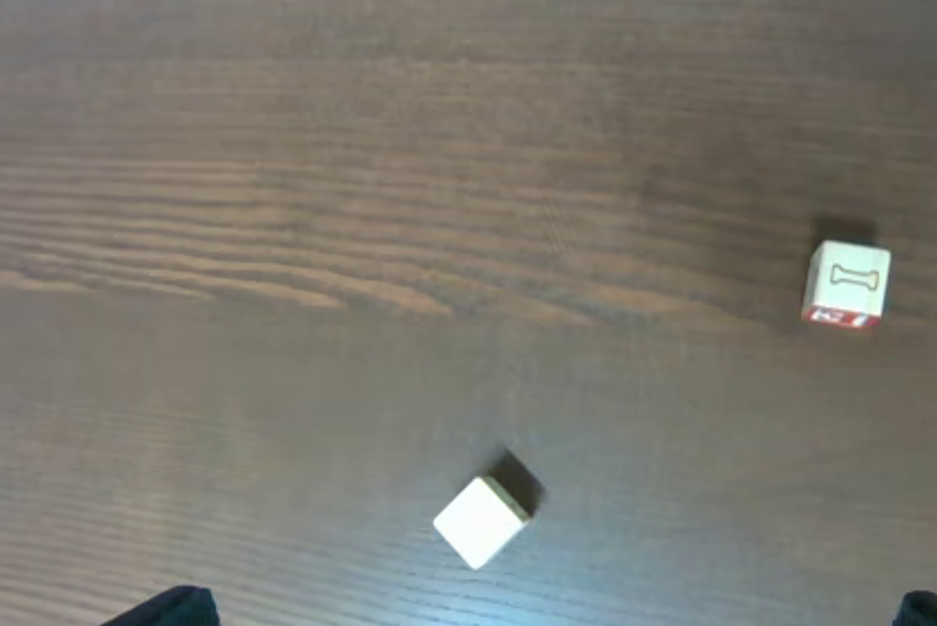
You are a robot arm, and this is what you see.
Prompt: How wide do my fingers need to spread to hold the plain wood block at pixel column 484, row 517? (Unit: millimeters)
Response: 35mm.

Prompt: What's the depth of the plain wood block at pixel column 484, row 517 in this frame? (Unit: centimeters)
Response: 32.8cm.

